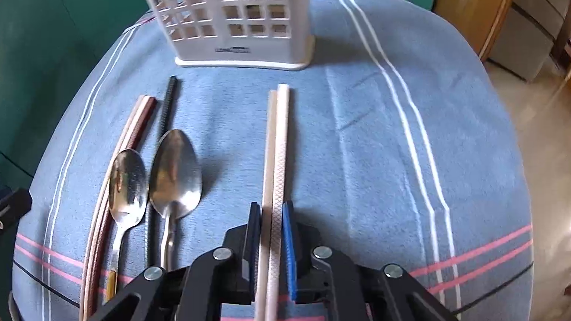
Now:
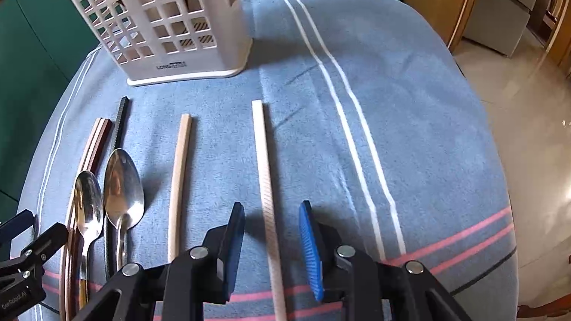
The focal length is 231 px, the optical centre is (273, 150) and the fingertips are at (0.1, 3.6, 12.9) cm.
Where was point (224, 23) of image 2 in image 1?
[300, 15]
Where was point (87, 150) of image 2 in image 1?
[127, 127]
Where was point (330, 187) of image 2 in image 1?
[396, 189]
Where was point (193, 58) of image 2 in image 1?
[259, 46]
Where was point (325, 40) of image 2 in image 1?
[384, 49]
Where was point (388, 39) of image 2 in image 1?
[440, 55]
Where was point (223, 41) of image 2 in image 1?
[297, 33]
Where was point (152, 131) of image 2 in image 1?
[209, 115]
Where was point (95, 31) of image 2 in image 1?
[151, 1]
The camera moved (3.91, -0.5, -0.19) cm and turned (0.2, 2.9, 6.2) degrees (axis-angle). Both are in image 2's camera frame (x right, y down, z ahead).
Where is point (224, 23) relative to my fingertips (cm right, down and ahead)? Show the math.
Match in image 1: (300, 15)
Lens distortion: too large to triangulate
Estimated depth ≈ 15.0 cm
Right of the camera ≈ -3.6 cm
Down from the camera ≈ -9.5 cm
Offset = (right, down, depth) − fingertips = (-3.6, -9.5, 15.0) − (0.1, 3.6, 12.9) = (-3.7, -13.1, 2.1) cm
Would the fingertips close on that exact spot? no
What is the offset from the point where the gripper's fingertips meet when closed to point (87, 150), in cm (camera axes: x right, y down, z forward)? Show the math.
Match in image 1: (127, 127)
Lens distortion: too large to triangulate
Estimated depth ≈ 16.6 cm
Right of the camera ≈ -17.6 cm
Down from the camera ≈ 0.0 cm
Offset = (right, down, depth) − fingertips = (-17.6, 0.0, 16.6) − (0.1, 3.6, 12.9) = (-17.7, -3.6, 3.7) cm
Would the fingertips close on that exact spot? no
